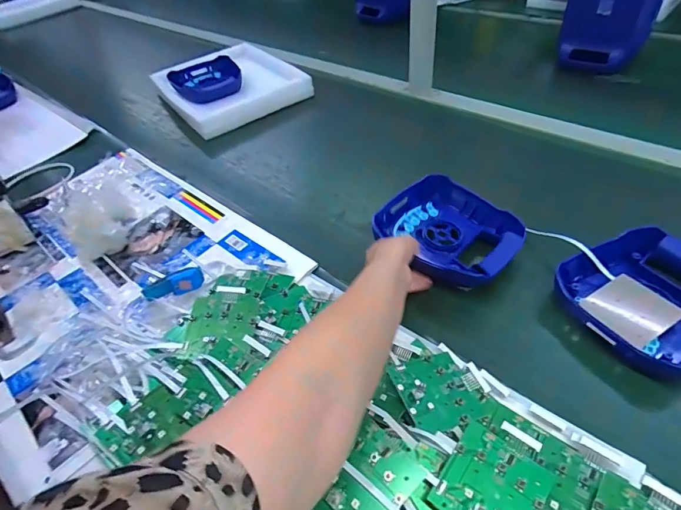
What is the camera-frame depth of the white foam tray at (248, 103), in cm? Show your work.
Edges: (150, 75), (313, 95)
Physical size across the line of sight ≈ 40.9 cm
Apparent size = √((313 - 150)² + (95 - 75)²) = 164 px
Focal length ≈ 410 px
Distance from the camera = focal length · physical size / apparent size = 410 · 40.9 / 164 = 102.2 cm
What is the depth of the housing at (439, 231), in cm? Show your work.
Edges: (391, 199), (505, 266)
Physical size across the line of sight ≈ 18.7 cm
Apparent size = √((505 - 391)² + (266 - 199)²) = 132 px
Distance from the camera = focal length · physical size / apparent size = 410 · 18.7 / 132 = 58.1 cm
